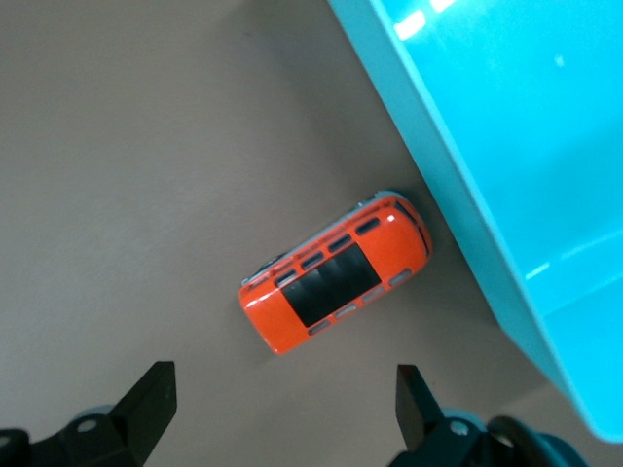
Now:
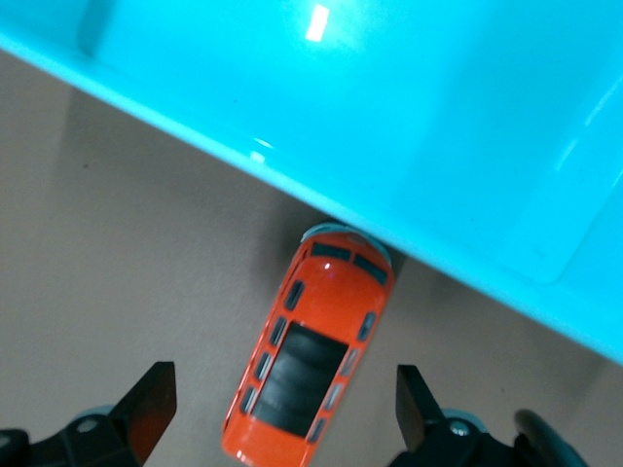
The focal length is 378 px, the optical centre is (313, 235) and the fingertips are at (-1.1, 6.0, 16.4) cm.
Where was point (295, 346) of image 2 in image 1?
[346, 260]
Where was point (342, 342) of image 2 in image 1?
[378, 277]
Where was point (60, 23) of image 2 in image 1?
out of view
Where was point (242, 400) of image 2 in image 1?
[280, 276]
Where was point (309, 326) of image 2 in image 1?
[364, 252]
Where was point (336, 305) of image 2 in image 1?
[391, 249]
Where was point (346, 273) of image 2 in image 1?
[409, 233]
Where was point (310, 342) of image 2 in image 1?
[358, 264]
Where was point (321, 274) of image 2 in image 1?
[394, 223]
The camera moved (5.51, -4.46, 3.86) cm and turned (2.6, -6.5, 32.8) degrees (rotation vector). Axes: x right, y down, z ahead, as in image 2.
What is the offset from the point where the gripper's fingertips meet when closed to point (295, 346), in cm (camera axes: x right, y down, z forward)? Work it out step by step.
In image 1: (346, 260)
Lens distortion: small
Corrected for the turn = (346, 260) rotated by (-2.6, 6.5, -32.8) degrees = (401, 242)
Parallax in x = 401 - 295 = 106 px
Pixels from centre = 401 - 313 = 88 px
Depth = (focal length * move right - pixels from centre * move ahead) / parallax = (378 * 5.51 - 88 * 3.86) / 106 = (2082.78 - 339.68) / 106 = 1743.1 / 106 = 16.4 cm
Right of the camera = (x - centre x) * depth / focal length = (295 - 313) * 16.4 / 378 = -0.8 cm
Down from the camera = (y - centre y) * depth / focal length = (346 - 235) * 16.4 / 378 = 4.8 cm
From the fingertips = (right, down, depth) - fingertips = (-0.8, 4.8, 16.4) - (-1.1, 6.0, 16.4) = (0.3, -1.2, 0.0) cm
If I closed now, would that point be between the fingertips? maybe
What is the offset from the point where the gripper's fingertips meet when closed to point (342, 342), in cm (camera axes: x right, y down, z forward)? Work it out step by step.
In image 1: (378, 277)
Lens distortion: small
Corrected for the turn = (378, 277) rotated by (-2.6, 6.5, -32.8) degrees = (439, 239)
Parallax in y = 239 - 342 = -103 px
Pixels from centre = 239 - 235 = 4 px
Depth = (focal length * move down - pixels from centre * move ahead) / parallax = (378 * (-4.46) - 4 * 3.86) / (-103) = (-1685.88 - 15.44) / (-103) = -1701.32 / (-103) = 16.5 cm
Right of the camera = (x - centre x) * depth / focal length = (342 - 313) * 16.5 / 378 = 1.3 cm
Down from the camera = (y - centre y) * depth / focal length = (342 - 235) * 16.5 / 378 = 4.7 cm
From the fingertips = (right, down, depth) - fingertips = (1.3, 4.7, 16.5) - (-1.1, 6.0, 16.4) = (2.4, -1.3, 0.1) cm
If I closed now, would that point be between the fingertips? maybe
